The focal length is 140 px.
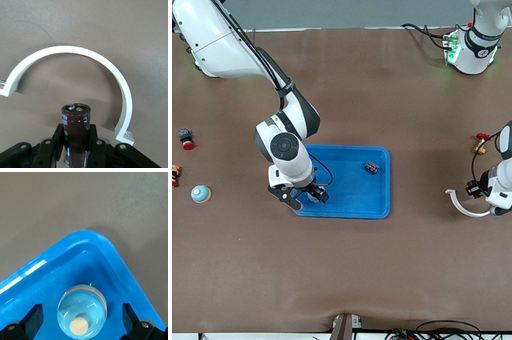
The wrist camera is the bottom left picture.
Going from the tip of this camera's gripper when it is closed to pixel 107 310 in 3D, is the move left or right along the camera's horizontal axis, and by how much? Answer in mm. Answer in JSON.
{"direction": "right", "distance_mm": 34}

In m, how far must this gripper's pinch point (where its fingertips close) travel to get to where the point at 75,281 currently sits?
0.035

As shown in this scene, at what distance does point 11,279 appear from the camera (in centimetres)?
15.8

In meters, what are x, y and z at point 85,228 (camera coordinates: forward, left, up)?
(0.178, -0.003, 0.037)

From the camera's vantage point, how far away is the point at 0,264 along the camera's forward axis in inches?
7.92

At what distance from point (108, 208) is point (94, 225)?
2.8 centimetres

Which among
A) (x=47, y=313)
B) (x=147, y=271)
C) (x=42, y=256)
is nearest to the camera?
(x=42, y=256)

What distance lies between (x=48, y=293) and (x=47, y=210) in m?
0.113

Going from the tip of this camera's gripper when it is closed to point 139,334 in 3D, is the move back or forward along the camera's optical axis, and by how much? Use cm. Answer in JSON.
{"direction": "back", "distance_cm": 7.3}

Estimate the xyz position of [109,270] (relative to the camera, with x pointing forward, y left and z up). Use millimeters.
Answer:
(172, -33, -19)

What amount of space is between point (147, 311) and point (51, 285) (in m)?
0.125

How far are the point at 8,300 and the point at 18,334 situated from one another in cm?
11.7

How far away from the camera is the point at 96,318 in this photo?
0.156 m

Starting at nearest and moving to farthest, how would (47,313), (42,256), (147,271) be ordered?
(42,256) → (147,271) → (47,313)

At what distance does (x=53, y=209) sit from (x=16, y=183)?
2.34 inches

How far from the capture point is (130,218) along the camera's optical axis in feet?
0.554

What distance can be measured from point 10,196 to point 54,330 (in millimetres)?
199

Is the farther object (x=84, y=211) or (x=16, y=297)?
(x=16, y=297)

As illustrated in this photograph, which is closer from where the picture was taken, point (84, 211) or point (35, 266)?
point (35, 266)

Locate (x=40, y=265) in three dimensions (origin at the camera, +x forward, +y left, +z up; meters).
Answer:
(0.154, 0.048, -0.011)

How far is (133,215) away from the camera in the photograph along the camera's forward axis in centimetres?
16.8

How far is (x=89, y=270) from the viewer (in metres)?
0.181

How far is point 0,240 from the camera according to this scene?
19.7cm

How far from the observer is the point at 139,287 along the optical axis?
5.76 inches

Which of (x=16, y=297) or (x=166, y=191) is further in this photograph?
(x=16, y=297)

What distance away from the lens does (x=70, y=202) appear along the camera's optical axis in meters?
0.177

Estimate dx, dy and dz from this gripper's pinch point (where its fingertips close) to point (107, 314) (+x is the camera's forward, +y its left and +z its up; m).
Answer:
(0.022, -0.035, -0.022)
